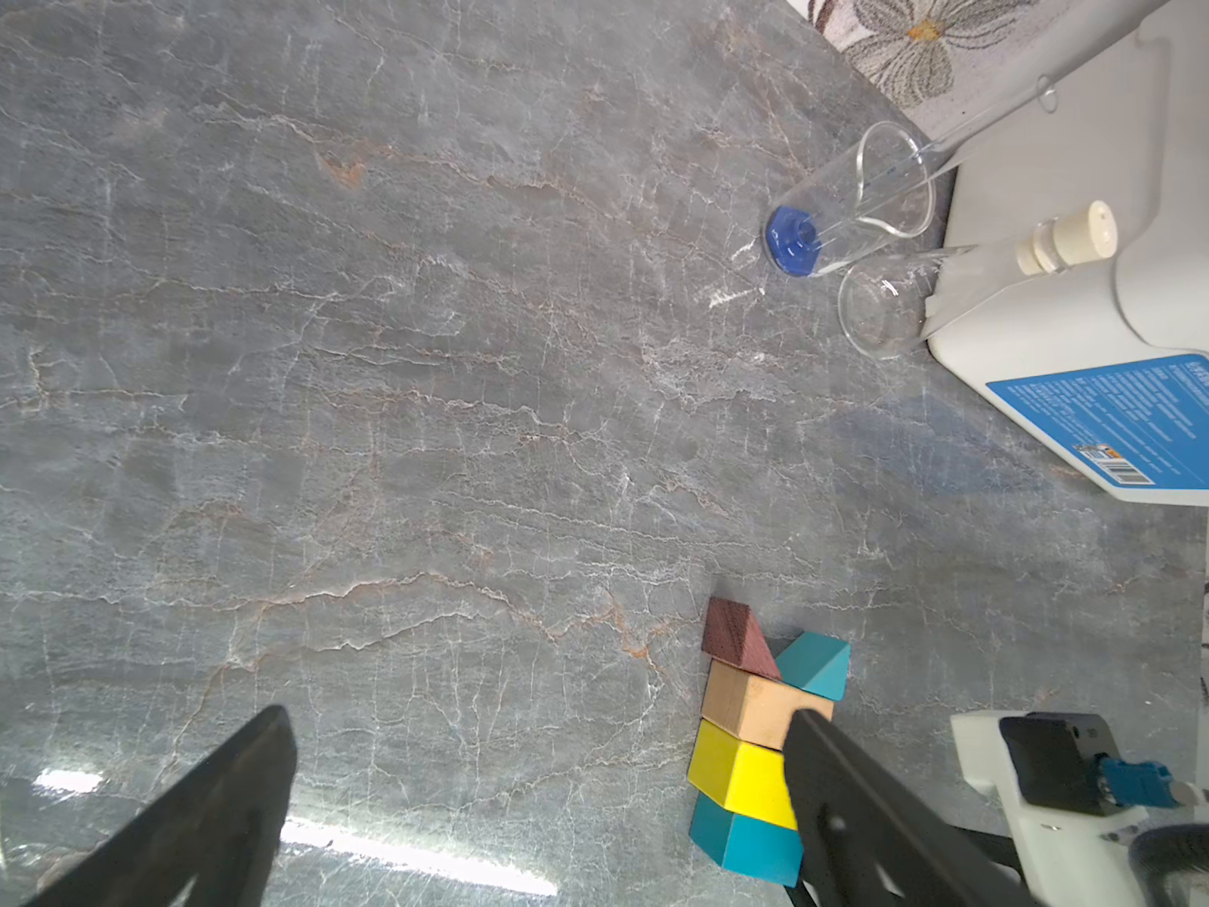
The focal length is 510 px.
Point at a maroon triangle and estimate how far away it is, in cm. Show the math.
Pixel: (734, 640)
Endpoints: (737, 667), (752, 615)
Apparent span = √((752 - 737)² + (667 - 615)²) = 54 px
True span ≈ 2.5 cm
Distance = focal length × true span / apparent span = 510 × 2.5 / 54 = 23.6 cm
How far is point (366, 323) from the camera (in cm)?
22.5
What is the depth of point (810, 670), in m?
0.270
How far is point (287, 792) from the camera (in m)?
0.095
